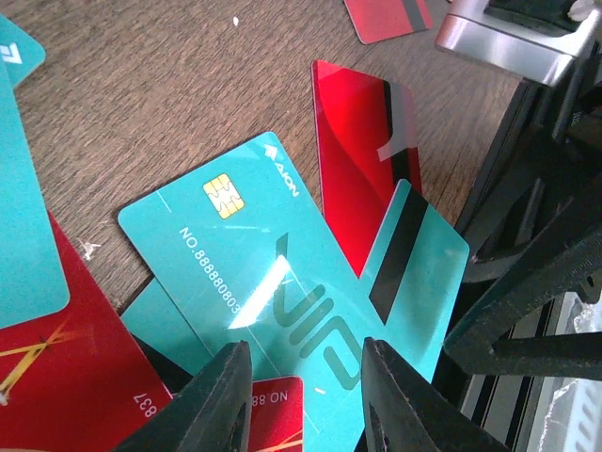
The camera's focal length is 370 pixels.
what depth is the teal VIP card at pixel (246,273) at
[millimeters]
106 millimeters.

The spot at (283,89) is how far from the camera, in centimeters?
12.2 centimeters.

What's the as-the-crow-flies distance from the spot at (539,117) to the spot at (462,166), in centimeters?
9.8 centimeters.

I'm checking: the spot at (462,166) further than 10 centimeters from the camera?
Yes.

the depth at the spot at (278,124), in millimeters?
120 millimeters.

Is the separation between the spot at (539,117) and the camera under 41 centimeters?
Yes.

